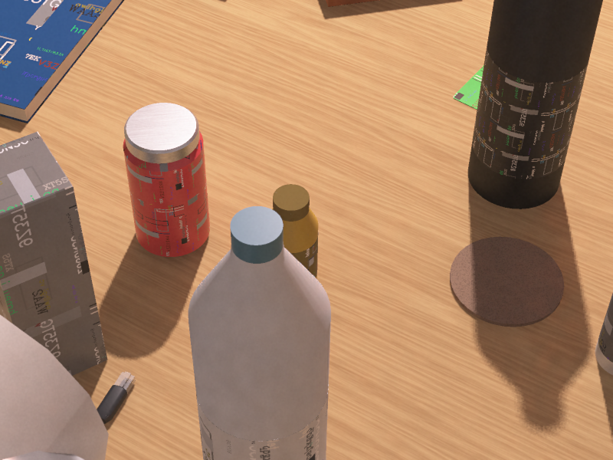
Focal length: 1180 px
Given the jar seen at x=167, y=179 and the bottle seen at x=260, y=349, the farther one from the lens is the jar.
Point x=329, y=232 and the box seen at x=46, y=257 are 31 cm apart.
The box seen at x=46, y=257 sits 87 cm from the camera.
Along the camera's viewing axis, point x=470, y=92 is 122 cm out.
